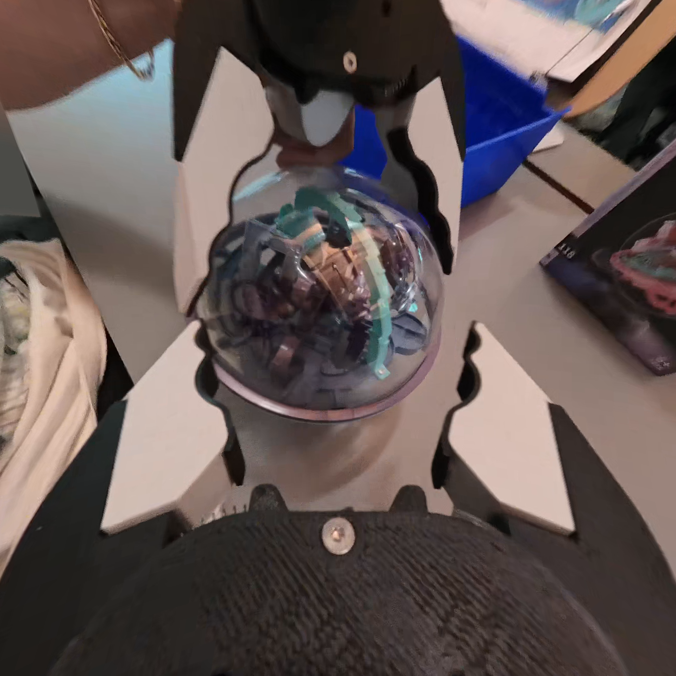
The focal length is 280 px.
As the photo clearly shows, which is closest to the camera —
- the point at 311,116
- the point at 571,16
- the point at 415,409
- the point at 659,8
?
the point at 311,116

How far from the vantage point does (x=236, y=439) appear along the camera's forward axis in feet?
0.236

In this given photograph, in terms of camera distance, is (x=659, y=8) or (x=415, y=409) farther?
(x=659, y=8)

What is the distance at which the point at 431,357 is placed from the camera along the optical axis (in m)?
0.160

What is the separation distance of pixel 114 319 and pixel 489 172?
1.379ft

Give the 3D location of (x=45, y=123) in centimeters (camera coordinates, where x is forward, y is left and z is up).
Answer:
(34.7, 35.8, 26.3)

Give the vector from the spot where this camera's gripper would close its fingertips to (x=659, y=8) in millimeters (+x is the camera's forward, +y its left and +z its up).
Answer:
(120, -310, 302)

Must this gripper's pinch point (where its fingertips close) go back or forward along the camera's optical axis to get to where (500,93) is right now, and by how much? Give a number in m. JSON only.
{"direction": "forward", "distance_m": 0.200}

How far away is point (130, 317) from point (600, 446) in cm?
44.3

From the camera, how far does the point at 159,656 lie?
0.038 metres

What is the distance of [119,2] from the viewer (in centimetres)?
15.6

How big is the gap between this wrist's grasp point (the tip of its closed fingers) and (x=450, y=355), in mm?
172

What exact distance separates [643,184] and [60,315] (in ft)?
1.797

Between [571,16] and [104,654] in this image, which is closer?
[104,654]

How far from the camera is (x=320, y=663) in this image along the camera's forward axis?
0.122ft

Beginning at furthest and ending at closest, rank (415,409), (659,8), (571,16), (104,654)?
1. (571,16)
2. (659,8)
3. (415,409)
4. (104,654)

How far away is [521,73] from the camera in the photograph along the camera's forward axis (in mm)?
335

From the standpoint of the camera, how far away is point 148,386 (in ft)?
0.282

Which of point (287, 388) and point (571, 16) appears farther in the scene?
point (571, 16)

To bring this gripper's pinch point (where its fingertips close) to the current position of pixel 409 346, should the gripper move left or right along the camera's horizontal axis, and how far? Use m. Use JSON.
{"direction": "right", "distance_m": 0.036}

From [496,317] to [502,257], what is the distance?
0.299 feet

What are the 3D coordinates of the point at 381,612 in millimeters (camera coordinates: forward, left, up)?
(41, -6, -40)

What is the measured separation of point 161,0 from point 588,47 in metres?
0.413

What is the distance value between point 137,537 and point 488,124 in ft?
1.690

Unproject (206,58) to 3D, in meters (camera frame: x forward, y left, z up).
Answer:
(0.098, 0.045, 0.096)

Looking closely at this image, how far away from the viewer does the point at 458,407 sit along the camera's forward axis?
0.268 feet

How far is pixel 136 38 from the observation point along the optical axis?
6.65 inches
